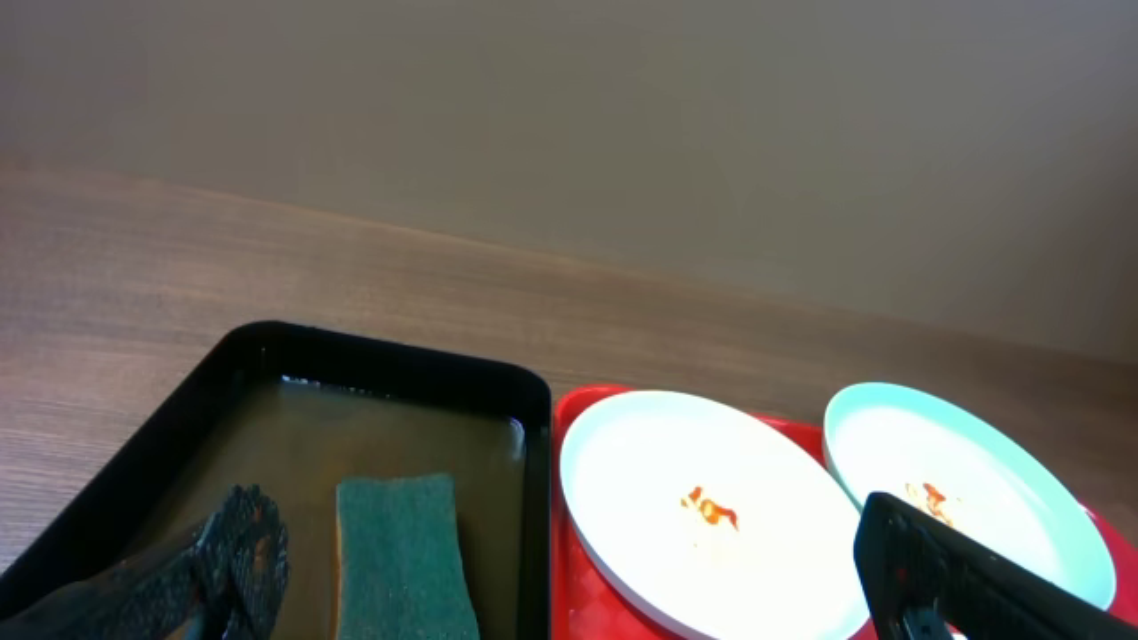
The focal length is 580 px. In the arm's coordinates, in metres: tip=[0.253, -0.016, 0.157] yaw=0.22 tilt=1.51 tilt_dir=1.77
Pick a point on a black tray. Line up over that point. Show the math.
Black tray: at (258, 424)
Where the gripper would land: below the picture
Error right in the picture ≈ -0.135 m
Error up in the picture ≈ 0.182 m
Picture right, in the arm's axes = (cos(yaw), sin(yaw)) = (cos(0.22), sin(0.22)) = (0.976, 0.218)
Picture up, in the arm's axes = (-sin(yaw), cos(yaw)) = (-0.218, 0.976)
Move = error right × picture right + error up × picture up = -0.135 × (0.976, 0.218) + 0.182 × (-0.218, 0.976) = (-0.171, 0.148) m
Target = tip + move = (0.253, -0.016) + (-0.171, 0.148) = (0.082, 0.132) m
Distance to move = √((-0.171)² + 0.148²) = 0.226 m
Lined up before moving (within 0.02 m)? 0.226 ≥ 0.02, so no
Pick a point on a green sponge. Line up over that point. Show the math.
Green sponge: at (404, 598)
Where the gripper would land: below the picture
Error right in the picture ≈ -0.030 m
Error up in the picture ≈ 0.076 m
Picture right, in the arm's axes = (cos(yaw), sin(yaw)) = (cos(0.22), sin(0.22)) = (0.976, 0.218)
Picture up, in the arm's axes = (-sin(yaw), cos(yaw)) = (-0.218, 0.976)
Move = error right × picture right + error up × picture up = -0.030 × (0.976, 0.218) + 0.076 × (-0.218, 0.976) = (-0.046, 0.068) m
Target = tip + move = (0.253, -0.016) + (-0.046, 0.068) = (0.207, 0.052) m
Distance to move = √((-0.046)² + 0.068²) = 0.082 m
Lined up before moving (within 0.02 m)? 0.082 ≥ 0.02, so no
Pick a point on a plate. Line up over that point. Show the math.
Plate: at (914, 450)
Where the gripper would land: below the picture
Error right in the picture ≈ 0.304 m
Error up in the picture ≈ 0.260 m
Picture right, in the arm's axes = (cos(yaw), sin(yaw)) = (cos(0.22), sin(0.22)) = (0.976, 0.218)
Picture up, in the arm's axes = (-sin(yaw), cos(yaw)) = (-0.218, 0.976)
Move = error right × picture right + error up × picture up = 0.304 × (0.976, 0.218) + 0.260 × (-0.218, 0.976) = (0.240, 0.320) m
Target = tip + move = (0.253, -0.016) + (0.240, 0.320) = (0.493, 0.304) m
Distance to move = √(0.240² + 0.320²) = 0.400 m
Lined up before moving (within 0.02 m)? 0.400 ≥ 0.02, so no
